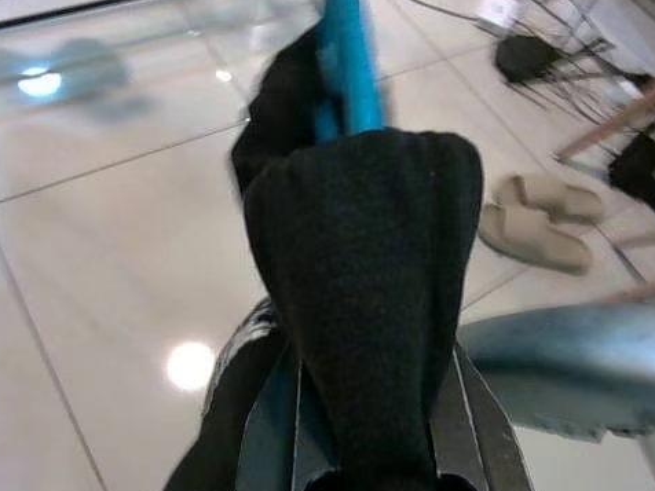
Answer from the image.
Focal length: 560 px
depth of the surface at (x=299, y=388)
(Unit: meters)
0.07 m or so.
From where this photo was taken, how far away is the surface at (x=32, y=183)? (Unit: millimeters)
Its depth is about 902 mm.
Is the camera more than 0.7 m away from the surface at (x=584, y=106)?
Yes.
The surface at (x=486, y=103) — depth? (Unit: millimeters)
The camera is 1304 mm from the surface at (x=486, y=103).
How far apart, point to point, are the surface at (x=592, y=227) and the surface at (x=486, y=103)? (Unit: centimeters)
About 37 cm.
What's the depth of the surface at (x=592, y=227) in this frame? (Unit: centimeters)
Somewhere near 126 cm.
